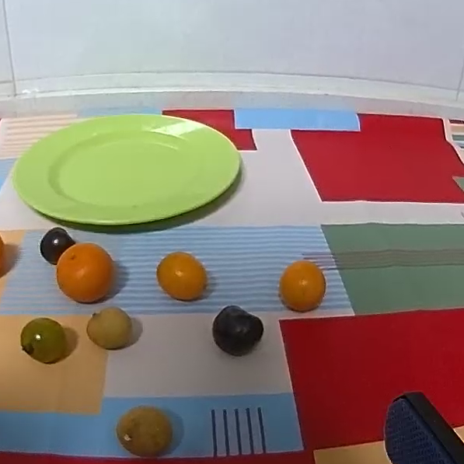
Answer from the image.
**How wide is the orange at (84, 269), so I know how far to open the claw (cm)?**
3.9 cm.

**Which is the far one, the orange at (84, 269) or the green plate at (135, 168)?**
The green plate.

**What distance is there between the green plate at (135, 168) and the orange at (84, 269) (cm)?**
18.3 cm.

